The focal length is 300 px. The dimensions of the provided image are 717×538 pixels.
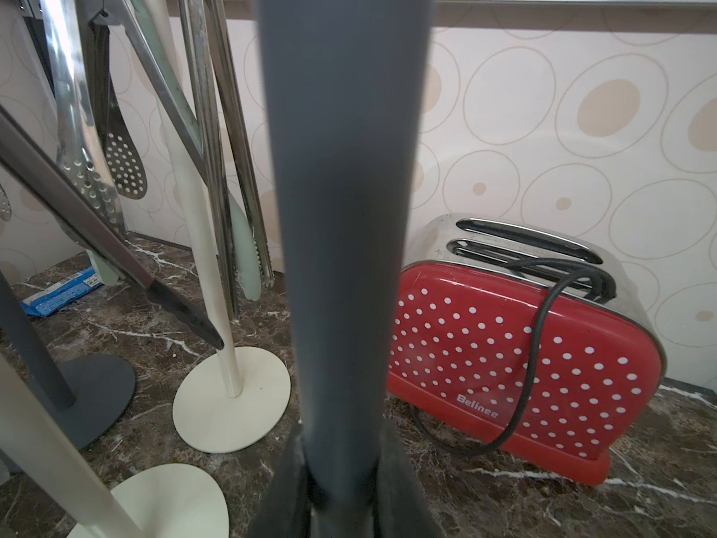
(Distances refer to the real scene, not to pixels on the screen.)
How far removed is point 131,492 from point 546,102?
2.000 ft

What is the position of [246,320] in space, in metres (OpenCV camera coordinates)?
(-0.183, 0.078, 0.479)

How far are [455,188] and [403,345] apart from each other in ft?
0.811

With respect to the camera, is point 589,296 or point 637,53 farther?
point 637,53

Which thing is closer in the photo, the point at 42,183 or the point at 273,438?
the point at 42,183

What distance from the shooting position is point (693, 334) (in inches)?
18.42

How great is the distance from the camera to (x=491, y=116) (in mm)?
410

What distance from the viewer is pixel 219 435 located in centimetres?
33.0

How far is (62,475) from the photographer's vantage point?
157mm

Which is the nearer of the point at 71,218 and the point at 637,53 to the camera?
the point at 71,218

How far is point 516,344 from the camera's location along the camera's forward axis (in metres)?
0.289

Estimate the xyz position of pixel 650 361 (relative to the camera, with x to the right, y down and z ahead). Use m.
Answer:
(0.237, 0.070, 0.260)

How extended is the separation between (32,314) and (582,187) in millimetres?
820

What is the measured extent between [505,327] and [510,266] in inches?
2.18

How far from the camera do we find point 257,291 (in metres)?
0.267

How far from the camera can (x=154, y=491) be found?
28.2cm

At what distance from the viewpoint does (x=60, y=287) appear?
47.2cm

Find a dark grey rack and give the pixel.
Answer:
(342, 233)
